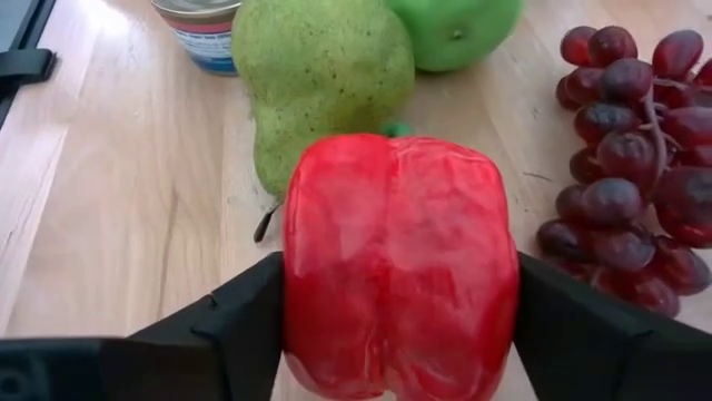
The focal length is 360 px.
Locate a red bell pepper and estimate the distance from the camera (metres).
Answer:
[397, 262], 0.086 metres

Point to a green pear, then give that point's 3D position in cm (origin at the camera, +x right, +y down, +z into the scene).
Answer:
(323,67), at (-1.2, -4.9, 13.3)

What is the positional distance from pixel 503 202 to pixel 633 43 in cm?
12.2

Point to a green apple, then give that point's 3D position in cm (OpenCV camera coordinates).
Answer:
(452, 27), at (4.2, -7.6, 15.8)

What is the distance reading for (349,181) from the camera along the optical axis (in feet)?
0.305

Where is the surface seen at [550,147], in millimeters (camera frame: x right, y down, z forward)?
(94, -26, 173)

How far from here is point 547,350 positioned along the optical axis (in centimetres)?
7.8

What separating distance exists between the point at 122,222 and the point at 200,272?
5.3 centimetres

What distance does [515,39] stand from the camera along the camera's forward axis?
8.31 inches

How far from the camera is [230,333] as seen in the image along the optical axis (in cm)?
6.4

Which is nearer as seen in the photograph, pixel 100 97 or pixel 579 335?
pixel 579 335

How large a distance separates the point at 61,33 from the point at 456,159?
12.09 inches

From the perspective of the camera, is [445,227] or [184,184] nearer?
[445,227]

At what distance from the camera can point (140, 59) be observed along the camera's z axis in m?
0.235

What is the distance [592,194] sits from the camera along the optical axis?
12.4 cm

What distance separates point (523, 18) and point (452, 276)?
20.4cm

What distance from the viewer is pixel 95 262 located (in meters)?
0.166

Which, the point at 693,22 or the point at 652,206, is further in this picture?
the point at 693,22

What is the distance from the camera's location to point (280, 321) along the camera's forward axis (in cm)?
8.9

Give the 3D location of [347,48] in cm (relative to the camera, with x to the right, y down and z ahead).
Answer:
(-0.3, -5.6, 13.2)
